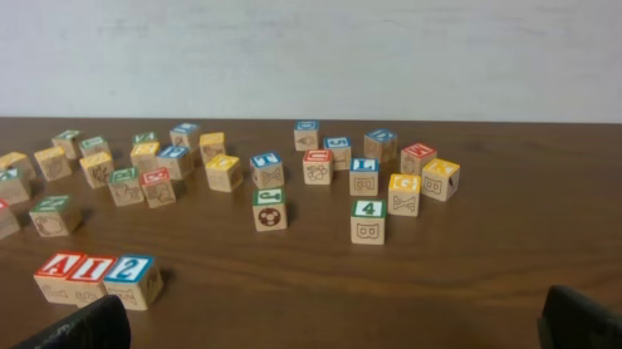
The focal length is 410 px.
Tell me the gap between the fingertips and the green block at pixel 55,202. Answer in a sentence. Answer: From the end effector fingertips to the green block at pixel 55,202 it is 16.1 in.
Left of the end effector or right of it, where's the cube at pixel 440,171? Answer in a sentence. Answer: Relative to my fingers, the cube at pixel 440,171 is on my right.
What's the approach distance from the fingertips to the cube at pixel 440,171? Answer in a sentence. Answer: Counting only the direction the gripper points, the cube at pixel 440,171 is ahead of the jaw tips by 12.4 in.
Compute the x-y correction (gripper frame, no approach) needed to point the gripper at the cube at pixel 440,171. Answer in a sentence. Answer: In the gripper's own frame, pointing the fingers straight at the cube at pixel 440,171 calls for a shift of 4.5 in right and 3.7 in down.
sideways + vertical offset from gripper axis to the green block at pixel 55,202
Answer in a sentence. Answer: Aligning the claw with the green block at pixel 55,202 in the gripper's own frame takes 10.7 in left and 4.5 in down.
